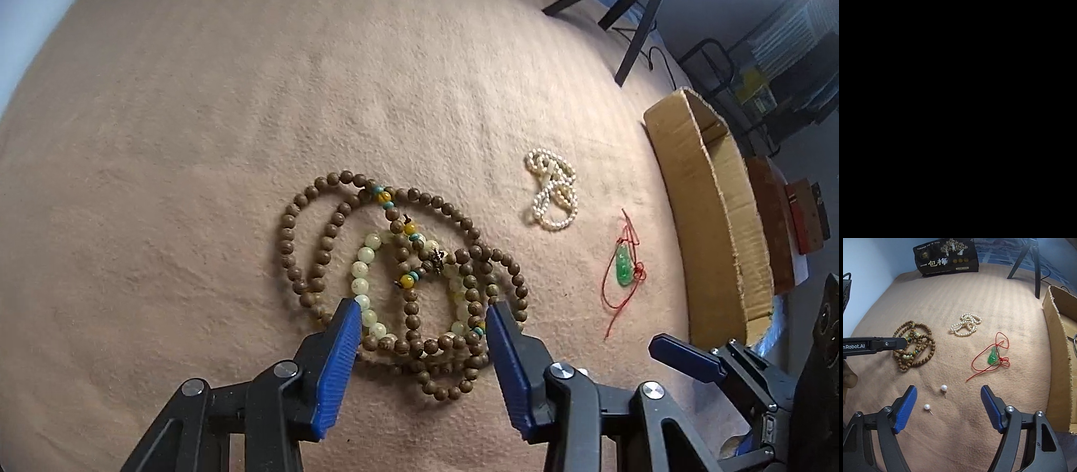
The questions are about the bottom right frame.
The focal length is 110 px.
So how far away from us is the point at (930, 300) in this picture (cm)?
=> about 26.4cm
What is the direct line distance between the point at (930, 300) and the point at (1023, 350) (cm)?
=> about 25.1cm
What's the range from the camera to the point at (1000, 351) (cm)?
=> about 16.5cm
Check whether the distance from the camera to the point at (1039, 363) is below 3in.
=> nope
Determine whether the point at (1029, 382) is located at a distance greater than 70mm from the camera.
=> yep
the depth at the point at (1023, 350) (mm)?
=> about 158mm
